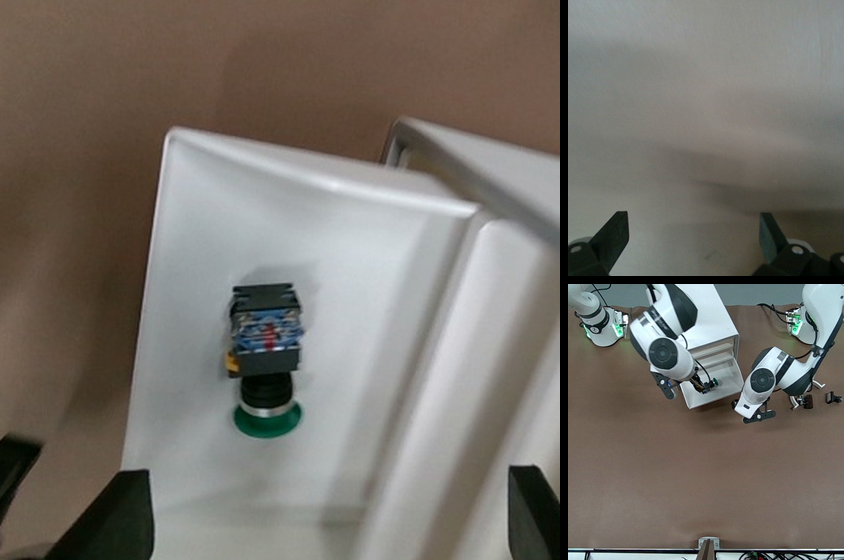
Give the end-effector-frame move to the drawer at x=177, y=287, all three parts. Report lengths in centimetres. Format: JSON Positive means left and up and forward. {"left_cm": 8.5, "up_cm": 2.8, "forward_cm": 14.6}
